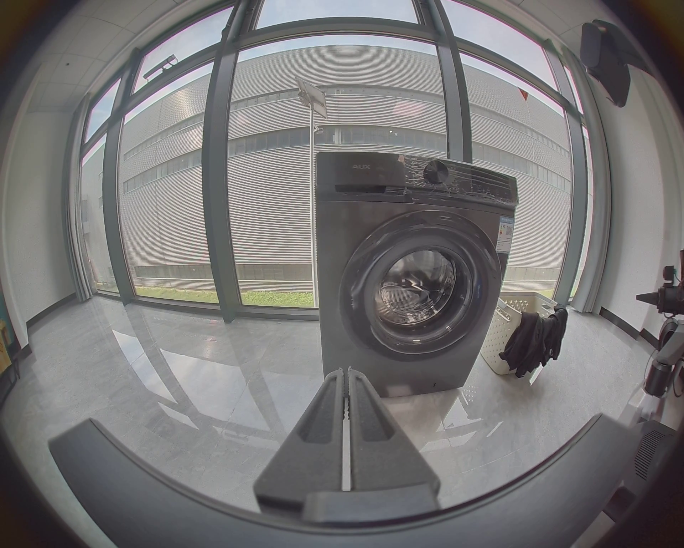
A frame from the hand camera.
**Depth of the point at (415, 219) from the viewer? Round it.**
42 centimetres

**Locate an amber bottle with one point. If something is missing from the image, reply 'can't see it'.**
can't see it

